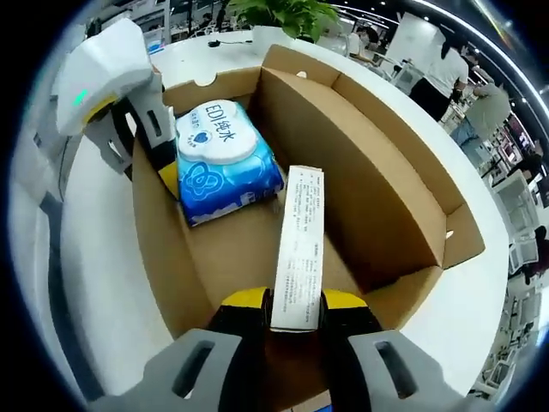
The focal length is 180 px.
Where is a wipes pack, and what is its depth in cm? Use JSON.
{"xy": [227, 169], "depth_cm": 14.4}
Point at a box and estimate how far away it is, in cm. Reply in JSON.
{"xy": [395, 206], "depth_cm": 11.2}
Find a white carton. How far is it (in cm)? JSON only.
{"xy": [298, 283], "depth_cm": 10.0}
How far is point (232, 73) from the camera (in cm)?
17.2
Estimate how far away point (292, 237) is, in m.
0.112
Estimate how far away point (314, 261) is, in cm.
10.7
